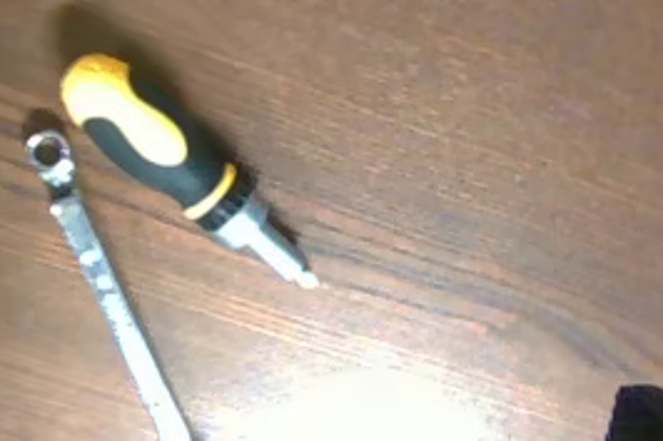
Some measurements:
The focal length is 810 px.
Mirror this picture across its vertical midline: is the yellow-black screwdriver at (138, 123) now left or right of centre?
right
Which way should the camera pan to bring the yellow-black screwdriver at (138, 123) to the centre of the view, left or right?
left
